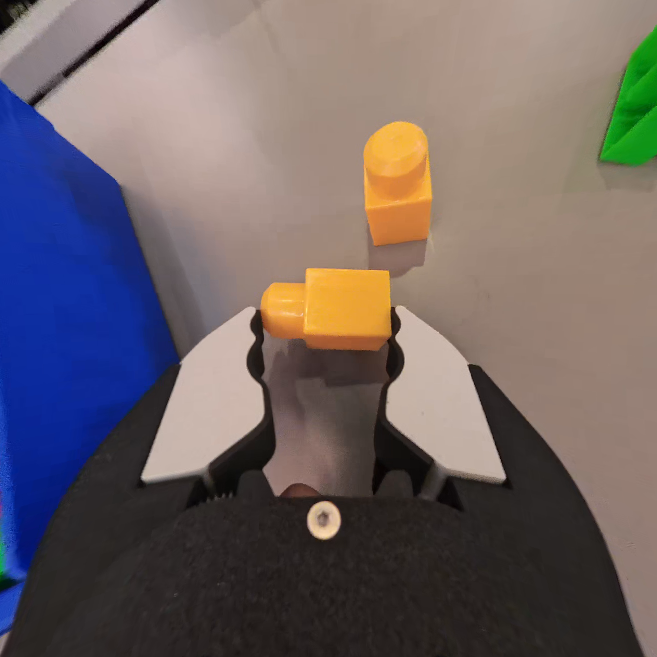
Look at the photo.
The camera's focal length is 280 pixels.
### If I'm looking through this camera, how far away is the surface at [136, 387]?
Depth: 14.4cm.

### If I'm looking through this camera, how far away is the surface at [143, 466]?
Depth: 6.1cm.

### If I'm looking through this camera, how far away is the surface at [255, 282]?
Depth: 19.1cm.

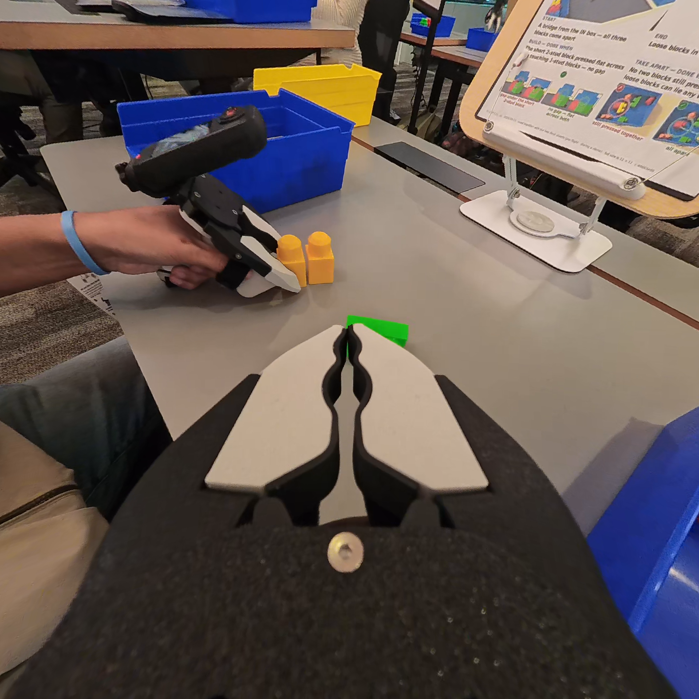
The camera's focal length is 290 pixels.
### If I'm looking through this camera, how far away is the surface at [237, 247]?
Depth: 28.2cm.

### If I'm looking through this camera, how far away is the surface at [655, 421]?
Depth: 29.5cm.

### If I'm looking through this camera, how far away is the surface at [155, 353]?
Depth: 29.4cm.

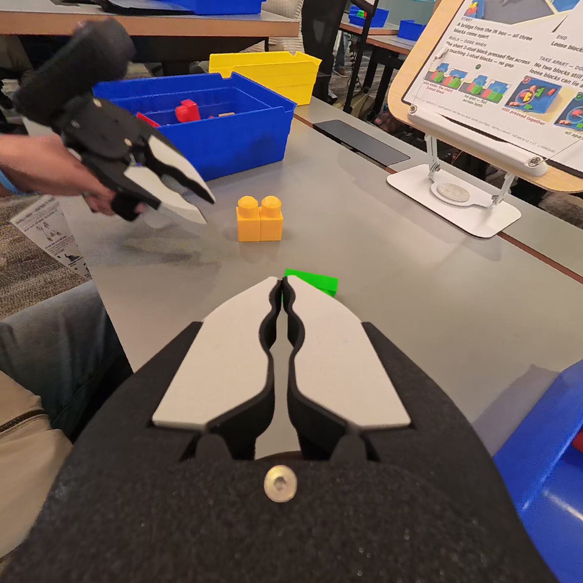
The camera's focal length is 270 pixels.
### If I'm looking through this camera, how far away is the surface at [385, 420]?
Depth: 6.4cm.

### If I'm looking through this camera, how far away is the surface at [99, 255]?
Depth: 34.4cm.

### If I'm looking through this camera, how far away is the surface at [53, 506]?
Depth: 4.7cm.

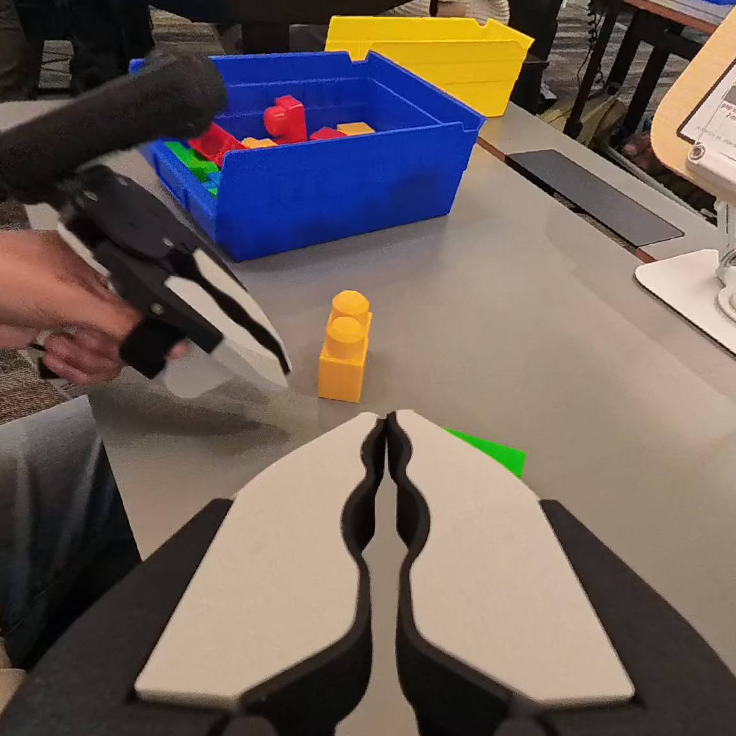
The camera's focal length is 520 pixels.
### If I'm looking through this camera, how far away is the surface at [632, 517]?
Depth: 33.5cm.

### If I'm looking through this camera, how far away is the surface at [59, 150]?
Depth: 27.3cm.

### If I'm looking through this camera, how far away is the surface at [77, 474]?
Depth: 53.1cm.

